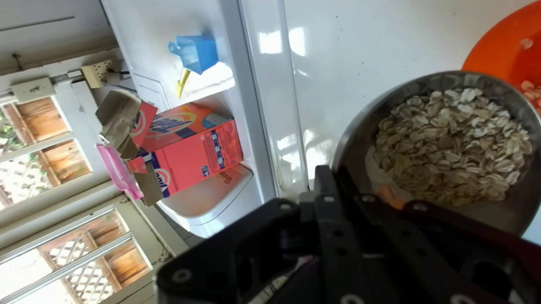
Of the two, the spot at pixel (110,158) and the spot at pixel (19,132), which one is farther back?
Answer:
The spot at pixel (19,132).
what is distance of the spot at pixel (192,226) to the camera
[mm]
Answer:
Around 696 millimetres.
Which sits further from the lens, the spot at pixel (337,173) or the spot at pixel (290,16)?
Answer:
The spot at pixel (290,16).
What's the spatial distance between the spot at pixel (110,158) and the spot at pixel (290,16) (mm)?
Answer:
Around 459 millimetres.
